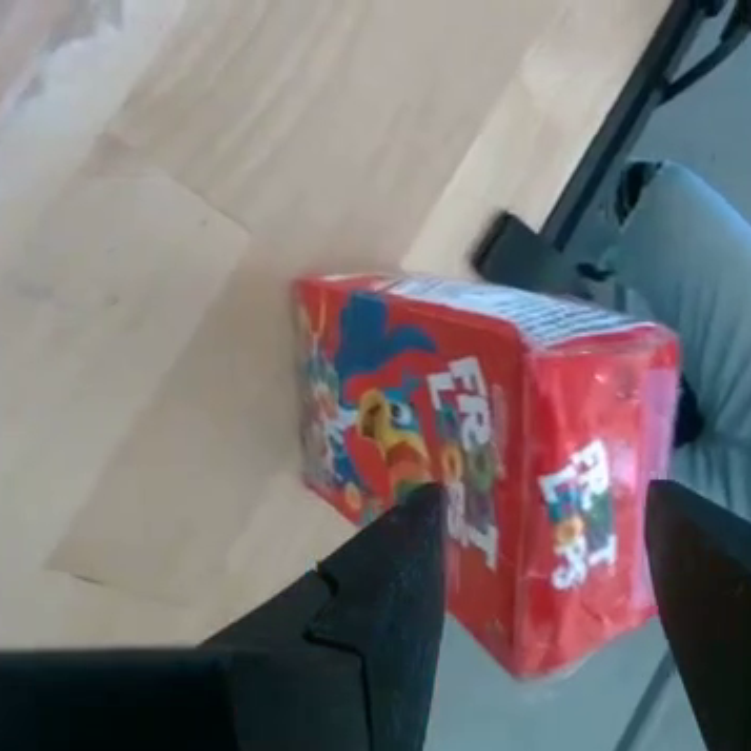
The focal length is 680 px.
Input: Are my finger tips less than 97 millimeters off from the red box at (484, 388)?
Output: Yes.
